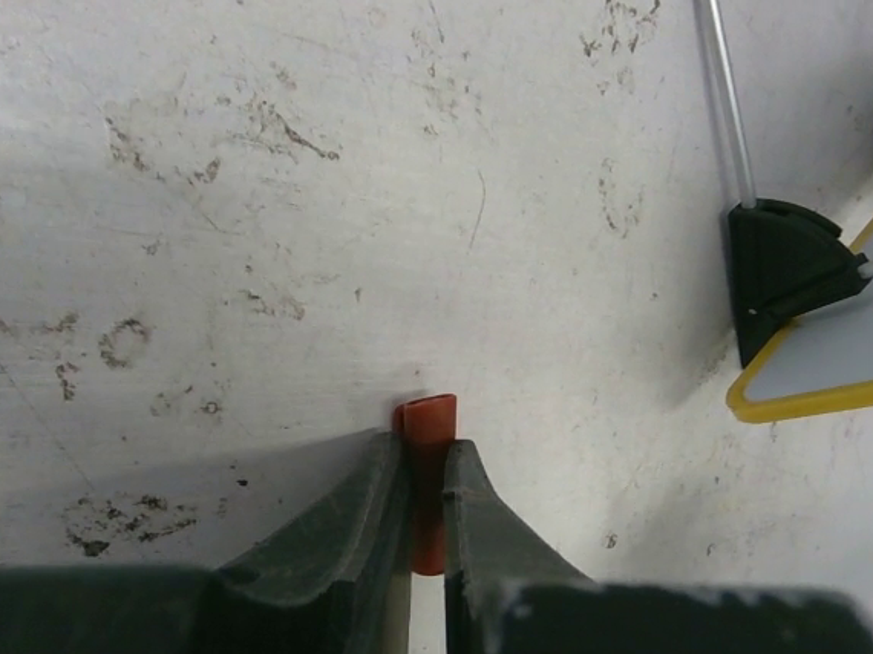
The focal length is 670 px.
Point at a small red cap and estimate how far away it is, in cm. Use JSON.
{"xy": [425, 421], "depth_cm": 15.2}
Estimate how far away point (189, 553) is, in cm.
12.6
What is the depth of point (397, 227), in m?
0.14
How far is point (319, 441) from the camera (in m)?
0.14
